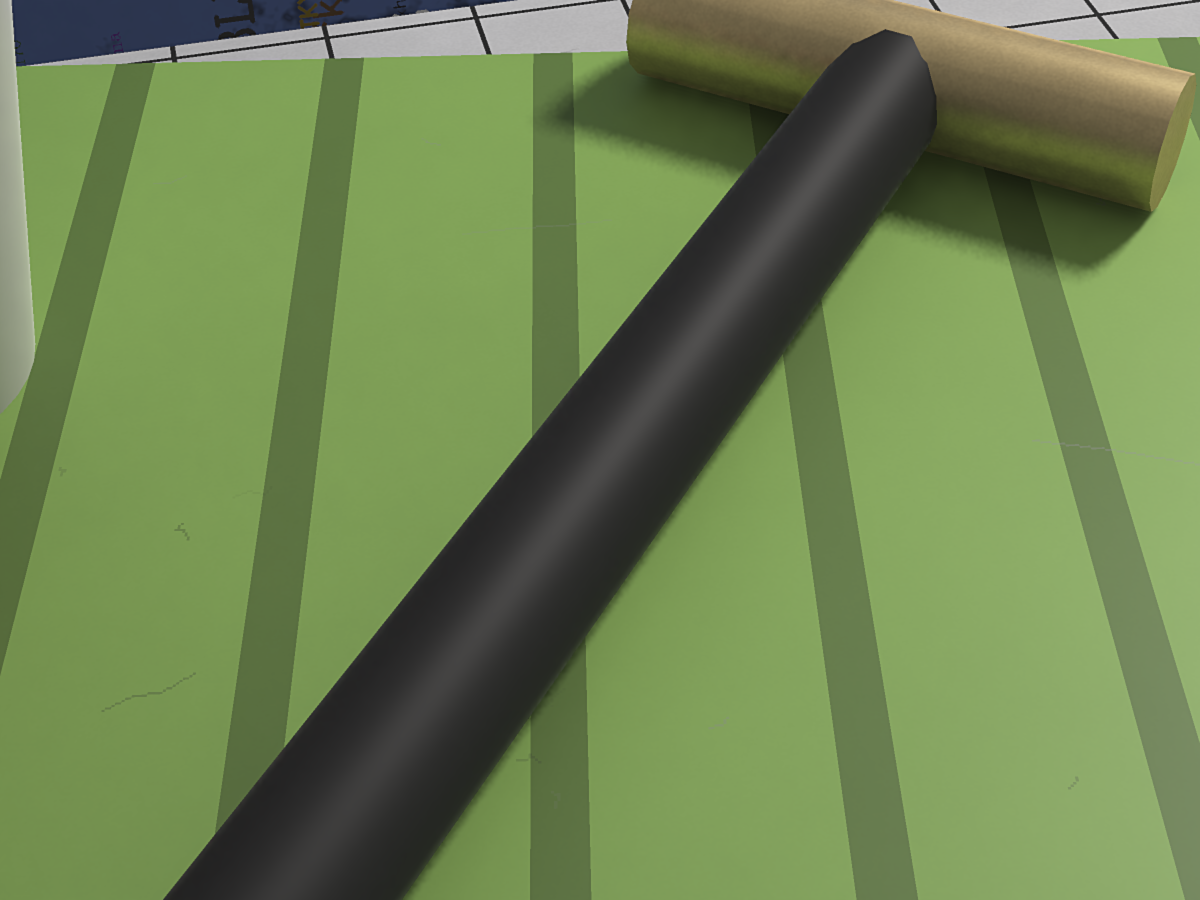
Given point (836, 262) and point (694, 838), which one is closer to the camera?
point (694, 838)

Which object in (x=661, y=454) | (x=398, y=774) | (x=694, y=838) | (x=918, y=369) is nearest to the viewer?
(x=398, y=774)

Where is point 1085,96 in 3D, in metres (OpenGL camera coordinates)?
(0.091, 0.066, -0.382)

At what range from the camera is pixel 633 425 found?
31.6 centimetres

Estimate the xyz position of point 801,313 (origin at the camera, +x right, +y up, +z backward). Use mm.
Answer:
(35, 24, -352)

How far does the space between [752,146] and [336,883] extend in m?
0.204

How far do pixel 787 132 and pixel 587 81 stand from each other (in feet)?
0.231

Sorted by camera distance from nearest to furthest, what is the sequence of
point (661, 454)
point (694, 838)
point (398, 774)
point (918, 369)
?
point (398, 774) → point (694, 838) → point (661, 454) → point (918, 369)

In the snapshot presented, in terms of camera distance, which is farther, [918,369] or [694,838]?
[918,369]

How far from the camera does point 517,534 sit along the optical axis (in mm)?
297

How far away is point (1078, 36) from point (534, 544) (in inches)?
8.35

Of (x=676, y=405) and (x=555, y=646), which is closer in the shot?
(x=555, y=646)

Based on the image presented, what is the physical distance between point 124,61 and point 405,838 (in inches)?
9.21

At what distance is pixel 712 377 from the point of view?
0.329 m

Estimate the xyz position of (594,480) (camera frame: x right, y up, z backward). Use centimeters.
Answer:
(-0.1, -0.5, -30.7)

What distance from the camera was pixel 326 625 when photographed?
319 mm

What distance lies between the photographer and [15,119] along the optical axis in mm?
332

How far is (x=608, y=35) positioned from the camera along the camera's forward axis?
0.446 metres

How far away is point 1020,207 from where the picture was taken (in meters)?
0.396

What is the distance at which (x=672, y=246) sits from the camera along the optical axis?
0.389 meters

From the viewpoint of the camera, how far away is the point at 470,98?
0.427 metres

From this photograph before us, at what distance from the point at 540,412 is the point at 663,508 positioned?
0.046m

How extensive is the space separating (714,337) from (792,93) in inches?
3.69
